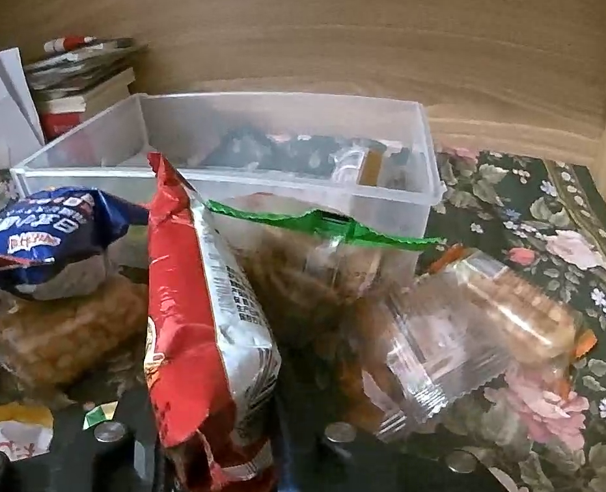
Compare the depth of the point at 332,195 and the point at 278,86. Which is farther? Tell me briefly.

I'd go with the point at 278,86.

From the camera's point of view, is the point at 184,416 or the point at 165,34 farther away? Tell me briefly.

The point at 165,34, by depth.

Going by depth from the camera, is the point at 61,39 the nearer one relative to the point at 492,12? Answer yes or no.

no

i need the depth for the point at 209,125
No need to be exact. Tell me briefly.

The point at 209,125 sits about 14 inches away.

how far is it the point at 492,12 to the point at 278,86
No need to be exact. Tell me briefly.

Around 9 inches, point to point.

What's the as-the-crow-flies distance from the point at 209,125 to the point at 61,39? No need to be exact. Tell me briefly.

It comes to 9 inches.

